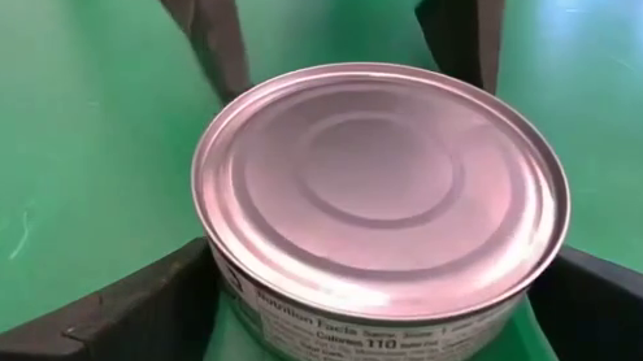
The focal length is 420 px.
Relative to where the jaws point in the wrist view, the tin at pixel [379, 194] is 1.9cm up.
